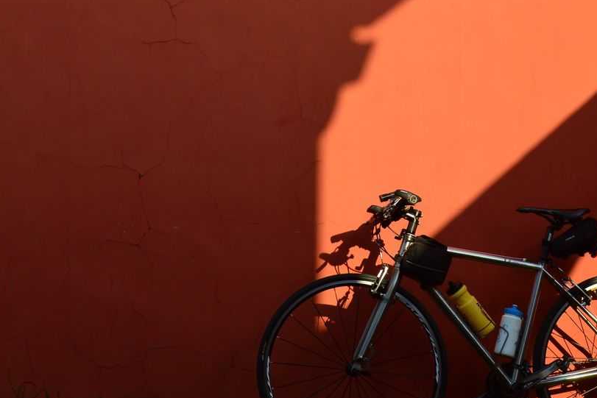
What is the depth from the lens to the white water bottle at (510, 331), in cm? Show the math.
Edges: (515, 305), (503, 357)
Actual span across the line of sight ≈ 22.2 cm
Apparent span = √((515 − 503)² + (357 − 305)²) = 53 px
Focal length ≈ 910 px
Distance = focal length × actual span ÷ apparent span = 910 × 22.2 ÷ 53 = 381.2 cm
